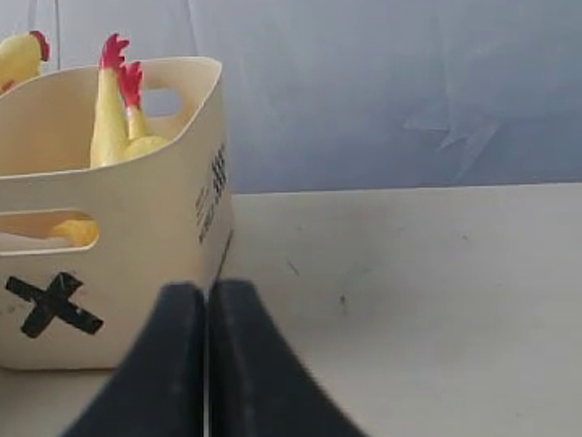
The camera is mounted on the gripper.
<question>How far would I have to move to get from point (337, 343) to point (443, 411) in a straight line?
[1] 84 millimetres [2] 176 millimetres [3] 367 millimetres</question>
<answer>1</answer>
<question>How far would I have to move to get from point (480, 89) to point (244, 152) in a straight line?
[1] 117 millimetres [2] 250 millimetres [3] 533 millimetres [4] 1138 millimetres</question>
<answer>2</answer>
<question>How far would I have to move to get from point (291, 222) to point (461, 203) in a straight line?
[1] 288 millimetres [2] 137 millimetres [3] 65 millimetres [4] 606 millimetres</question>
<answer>2</answer>
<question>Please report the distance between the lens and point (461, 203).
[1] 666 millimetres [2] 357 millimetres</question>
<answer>1</answer>
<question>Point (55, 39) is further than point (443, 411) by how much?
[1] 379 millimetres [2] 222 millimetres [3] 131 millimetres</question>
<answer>1</answer>
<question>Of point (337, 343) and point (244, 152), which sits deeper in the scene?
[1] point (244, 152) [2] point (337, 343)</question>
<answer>1</answer>
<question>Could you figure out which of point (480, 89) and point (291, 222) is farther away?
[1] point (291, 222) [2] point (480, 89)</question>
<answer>2</answer>
